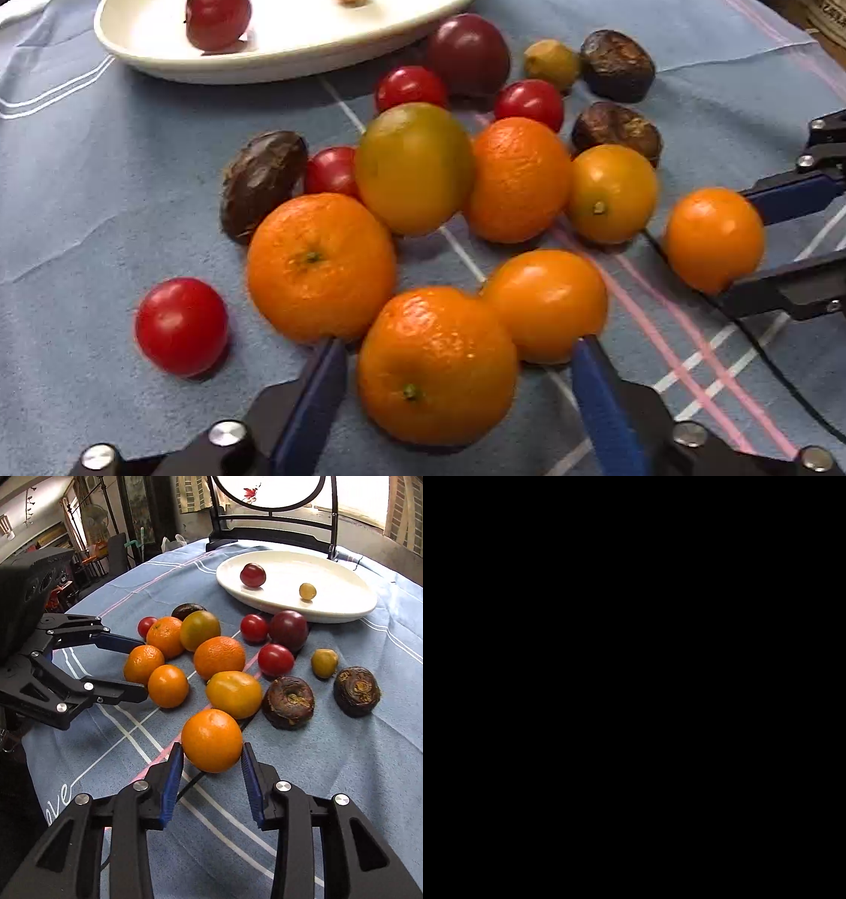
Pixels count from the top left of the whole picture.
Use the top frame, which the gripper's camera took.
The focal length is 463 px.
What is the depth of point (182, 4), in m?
0.25
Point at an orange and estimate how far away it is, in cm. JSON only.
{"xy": [438, 367], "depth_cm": 10.4}
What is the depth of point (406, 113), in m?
0.14
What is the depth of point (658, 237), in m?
0.18
